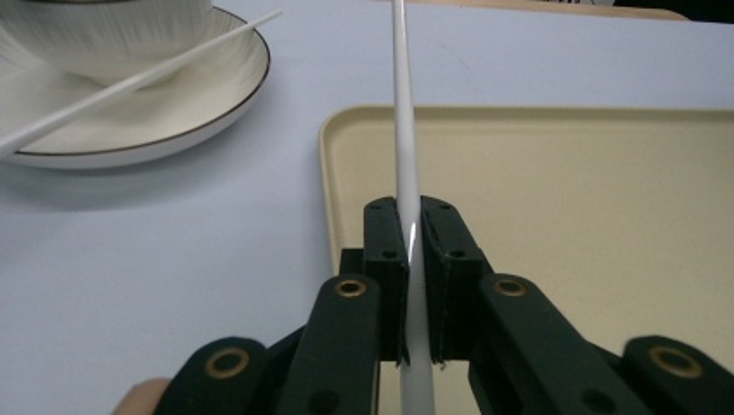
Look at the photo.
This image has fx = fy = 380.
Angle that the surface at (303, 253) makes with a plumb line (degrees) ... 90°
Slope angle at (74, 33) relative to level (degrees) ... 83°
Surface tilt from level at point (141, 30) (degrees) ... 85°
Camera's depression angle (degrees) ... 49°
